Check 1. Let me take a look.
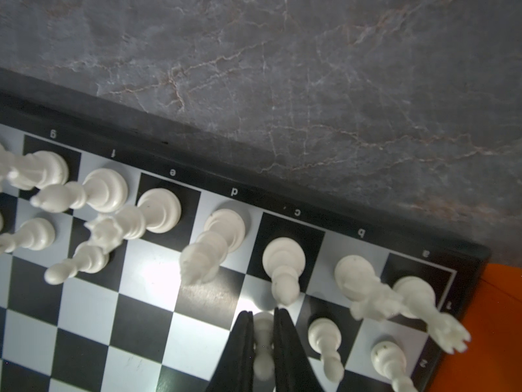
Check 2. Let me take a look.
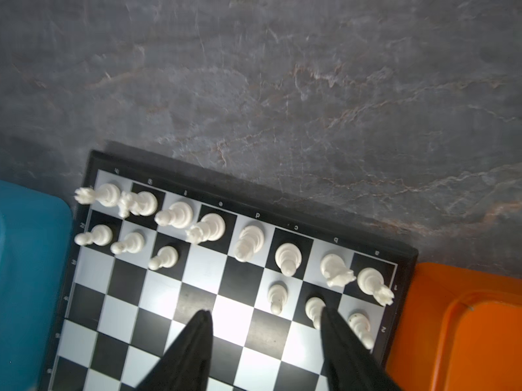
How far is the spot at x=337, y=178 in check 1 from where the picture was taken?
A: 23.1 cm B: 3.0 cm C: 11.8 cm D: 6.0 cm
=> C
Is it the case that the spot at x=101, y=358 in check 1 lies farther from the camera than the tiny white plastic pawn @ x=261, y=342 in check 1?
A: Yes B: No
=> A
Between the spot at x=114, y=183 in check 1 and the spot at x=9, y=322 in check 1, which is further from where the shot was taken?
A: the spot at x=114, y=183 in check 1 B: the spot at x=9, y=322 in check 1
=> B
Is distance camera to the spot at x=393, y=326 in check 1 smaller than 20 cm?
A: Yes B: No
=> A
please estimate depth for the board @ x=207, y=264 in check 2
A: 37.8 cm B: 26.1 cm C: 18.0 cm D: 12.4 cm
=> C
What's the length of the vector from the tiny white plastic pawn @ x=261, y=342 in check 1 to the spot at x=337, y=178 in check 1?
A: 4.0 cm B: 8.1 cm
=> B
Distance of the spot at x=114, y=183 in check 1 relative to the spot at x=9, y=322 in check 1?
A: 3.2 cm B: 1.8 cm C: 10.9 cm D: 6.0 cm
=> C
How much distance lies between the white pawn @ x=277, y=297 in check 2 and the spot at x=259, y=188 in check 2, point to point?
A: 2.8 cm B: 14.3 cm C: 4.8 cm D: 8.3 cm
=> D
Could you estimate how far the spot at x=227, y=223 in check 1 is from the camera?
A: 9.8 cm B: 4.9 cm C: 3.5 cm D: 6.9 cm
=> A
